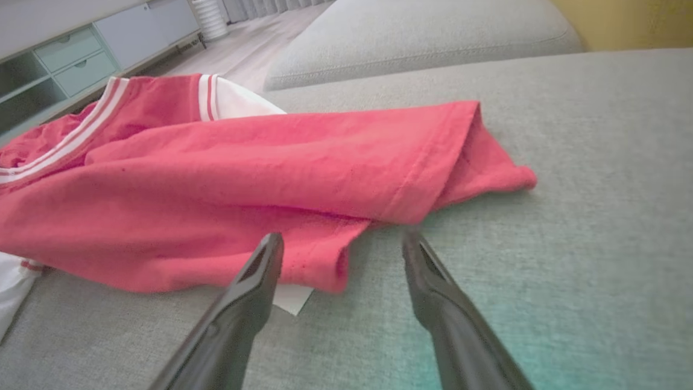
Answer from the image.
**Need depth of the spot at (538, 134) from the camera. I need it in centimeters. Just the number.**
18.2

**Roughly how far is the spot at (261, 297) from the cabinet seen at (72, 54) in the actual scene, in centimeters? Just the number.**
254.6

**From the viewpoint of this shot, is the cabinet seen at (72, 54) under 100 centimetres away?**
no

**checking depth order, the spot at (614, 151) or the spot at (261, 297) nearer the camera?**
spot at (261, 297)

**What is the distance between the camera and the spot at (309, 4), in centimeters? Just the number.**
347.0

